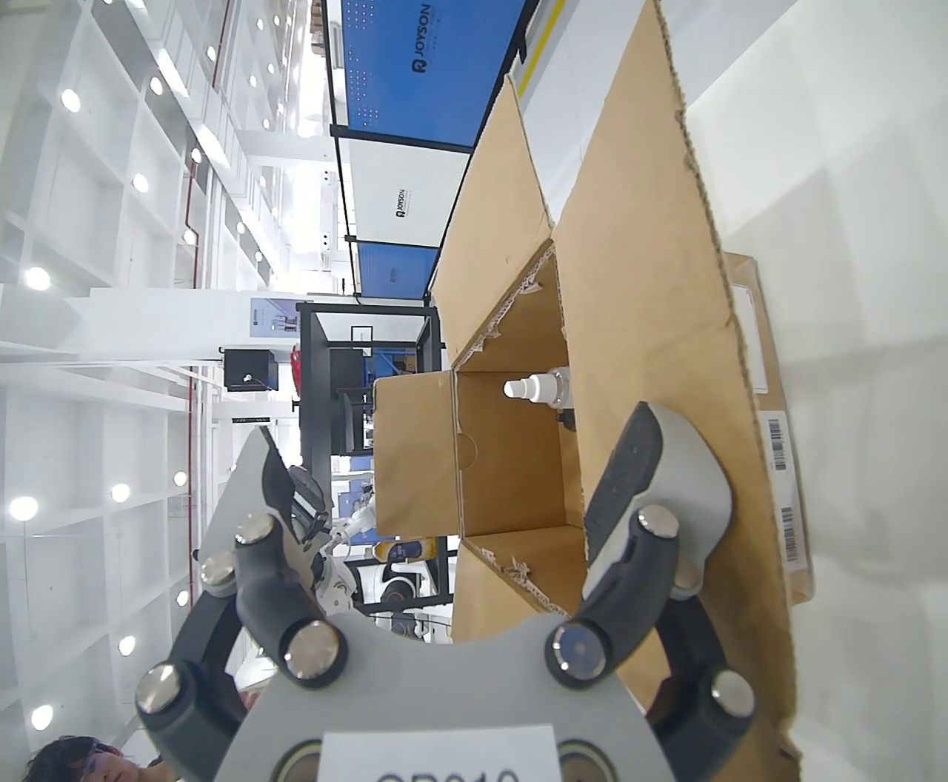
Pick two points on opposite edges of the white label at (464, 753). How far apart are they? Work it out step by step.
Actual span ≈ 3.1 cm
Endpoints: (322, 753), (556, 753)
Span in pixels = 556 - 322 = 234 px
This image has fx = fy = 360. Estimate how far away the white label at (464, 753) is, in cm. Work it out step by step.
Depth = focal length × actual span / span in pixels = 360 × 3.1 / 234 = 4.8 cm
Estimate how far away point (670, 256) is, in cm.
9.8
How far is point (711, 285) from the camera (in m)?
0.09
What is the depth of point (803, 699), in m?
0.21
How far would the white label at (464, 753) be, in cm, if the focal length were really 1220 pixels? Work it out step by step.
Depth = focal length × actual span / span in pixels = 1220 × 3.1 / 234 = 16.2 cm
